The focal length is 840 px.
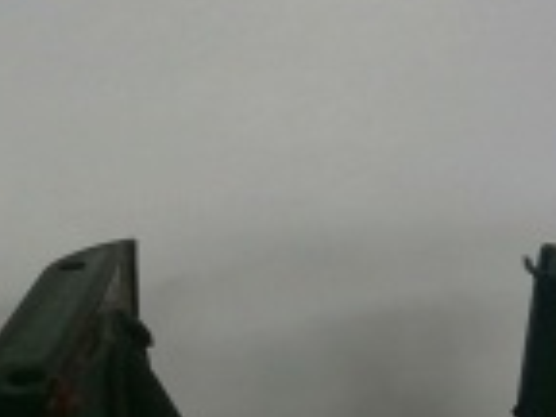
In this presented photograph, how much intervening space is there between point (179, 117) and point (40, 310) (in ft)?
0.232

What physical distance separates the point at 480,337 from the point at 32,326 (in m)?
0.072

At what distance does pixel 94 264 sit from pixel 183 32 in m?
0.077

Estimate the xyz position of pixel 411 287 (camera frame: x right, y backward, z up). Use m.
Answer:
(0.021, -0.132, -0.013)

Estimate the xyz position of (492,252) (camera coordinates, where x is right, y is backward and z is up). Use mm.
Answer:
(35, -137, -7)

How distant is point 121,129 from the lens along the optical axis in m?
0.148

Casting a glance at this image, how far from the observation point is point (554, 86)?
0.521 feet

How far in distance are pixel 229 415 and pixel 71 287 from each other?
0.125 ft

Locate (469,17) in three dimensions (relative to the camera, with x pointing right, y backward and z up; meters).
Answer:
(0.037, -0.169, 0.037)

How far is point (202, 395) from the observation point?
12.0 cm

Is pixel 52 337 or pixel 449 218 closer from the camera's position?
pixel 52 337

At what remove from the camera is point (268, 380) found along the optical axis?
0.121 m

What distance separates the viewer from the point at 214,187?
5.57 inches

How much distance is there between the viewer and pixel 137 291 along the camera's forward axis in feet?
0.409

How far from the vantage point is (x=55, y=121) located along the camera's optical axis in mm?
148

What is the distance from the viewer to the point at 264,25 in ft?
0.540

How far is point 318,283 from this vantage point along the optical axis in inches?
5.18

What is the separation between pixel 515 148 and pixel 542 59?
24 mm

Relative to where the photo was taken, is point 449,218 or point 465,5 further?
point 465,5

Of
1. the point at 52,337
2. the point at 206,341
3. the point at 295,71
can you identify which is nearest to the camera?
the point at 52,337

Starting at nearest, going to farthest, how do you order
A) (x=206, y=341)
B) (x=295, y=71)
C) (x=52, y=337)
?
(x=52, y=337)
(x=206, y=341)
(x=295, y=71)

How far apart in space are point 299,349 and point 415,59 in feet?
0.213

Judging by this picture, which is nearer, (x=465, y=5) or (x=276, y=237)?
(x=276, y=237)
